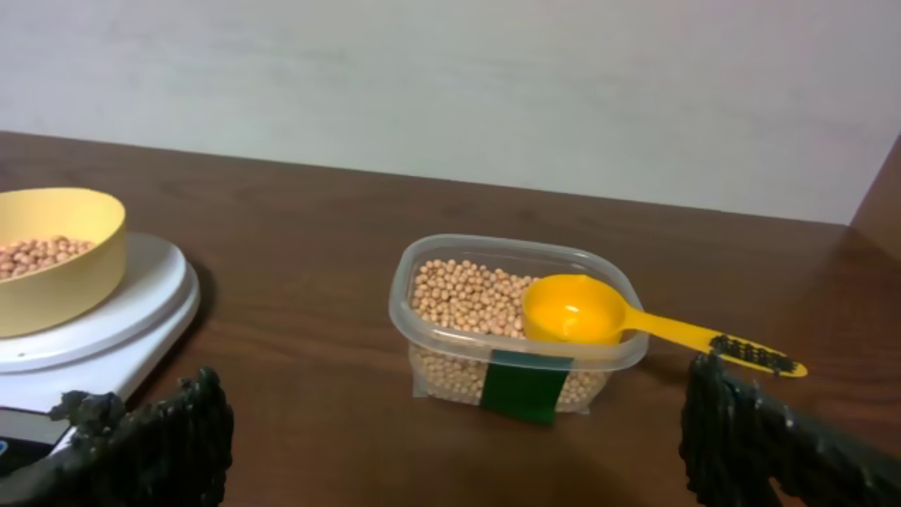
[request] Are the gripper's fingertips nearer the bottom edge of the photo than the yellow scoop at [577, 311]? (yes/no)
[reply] Yes.
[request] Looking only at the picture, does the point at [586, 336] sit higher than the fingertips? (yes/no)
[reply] Yes.
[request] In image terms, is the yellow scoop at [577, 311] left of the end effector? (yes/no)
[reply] No
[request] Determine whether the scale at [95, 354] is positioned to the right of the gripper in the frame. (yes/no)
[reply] No
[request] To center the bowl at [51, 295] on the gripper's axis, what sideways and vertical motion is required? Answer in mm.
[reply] To line the gripper up with the bowl at [51, 295] in its own frame, it should move 223 millimeters left and 57 millimeters down.
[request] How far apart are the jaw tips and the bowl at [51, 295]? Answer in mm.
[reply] The distance separating the bowl at [51, 295] from the fingertips is 273 millimeters.
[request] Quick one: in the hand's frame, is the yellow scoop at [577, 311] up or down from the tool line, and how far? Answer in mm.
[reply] The up/down move of the end effector in its own frame that lines it up with the yellow scoop at [577, 311] is 92 millimeters down.
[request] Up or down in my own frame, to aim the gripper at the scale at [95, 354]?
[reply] In the gripper's own frame, pointing straight at the scale at [95, 354] requires the gripper to move down.
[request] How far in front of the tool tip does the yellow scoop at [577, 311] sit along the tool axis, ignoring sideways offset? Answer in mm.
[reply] To be level with the yellow scoop at [577, 311], the gripper must still advance 188 millimeters.
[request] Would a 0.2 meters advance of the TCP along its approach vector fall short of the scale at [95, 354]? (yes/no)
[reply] No
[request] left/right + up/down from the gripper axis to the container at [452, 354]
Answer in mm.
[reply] The sideways and vertical offset from the gripper's axis to the container at [452, 354] is 3 millimeters right and 85 millimeters down.
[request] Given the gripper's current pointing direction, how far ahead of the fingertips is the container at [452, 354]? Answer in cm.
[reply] The forward distance from the fingertips along the tool axis to the container at [452, 354] is 13.4 centimeters.
